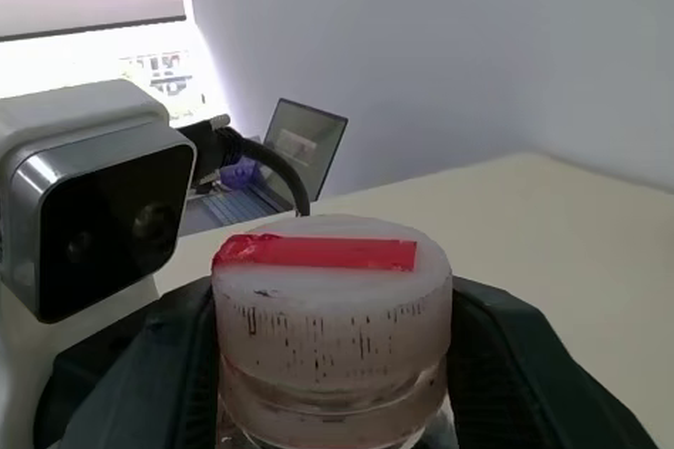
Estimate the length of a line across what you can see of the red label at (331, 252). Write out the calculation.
Real size ≈ 3.5 cm
Opposite edges: (219, 251), (414, 254)
Size in pixels = sqrt((414 - 219)^2 + (254 - 251)^2) = 195 px
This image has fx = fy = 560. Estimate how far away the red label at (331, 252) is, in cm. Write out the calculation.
Depth = focal length * real size / size in pixels = 560 * 3.5 / 195 = 10.1 cm
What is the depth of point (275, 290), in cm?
8.3
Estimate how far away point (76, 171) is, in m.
0.103
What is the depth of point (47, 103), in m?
0.112
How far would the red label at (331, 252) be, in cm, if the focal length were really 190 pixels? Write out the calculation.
Depth = focal length * real size / size in pixels = 190 * 3.5 / 195 = 3.4 cm
